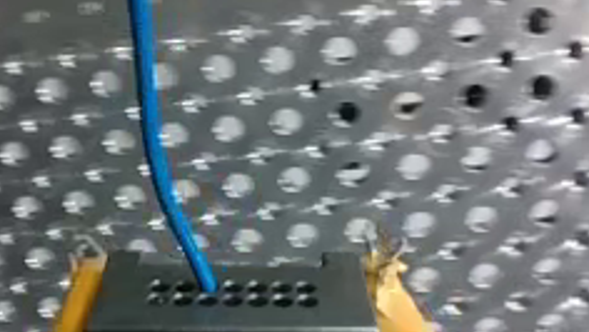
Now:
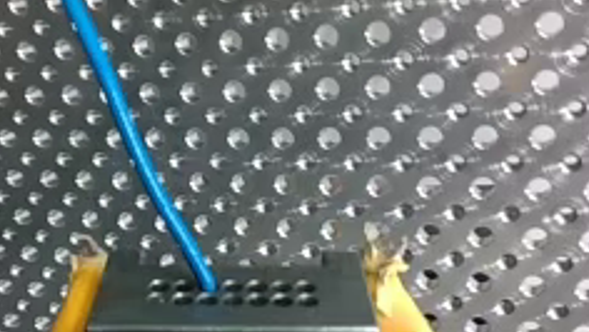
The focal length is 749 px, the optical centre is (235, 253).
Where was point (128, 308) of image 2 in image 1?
on the gripper
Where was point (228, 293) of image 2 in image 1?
on the gripper
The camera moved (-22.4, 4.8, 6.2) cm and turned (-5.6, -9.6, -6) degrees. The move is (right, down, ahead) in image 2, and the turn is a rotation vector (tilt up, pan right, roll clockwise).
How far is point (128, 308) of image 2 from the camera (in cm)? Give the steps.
Match in image 1: it moves with the camera, so can't triangulate
Depth ≈ 11.2 cm
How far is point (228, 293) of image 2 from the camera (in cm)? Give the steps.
Match in image 1: it moves with the camera, so can't triangulate
Depth ≈ 11.6 cm
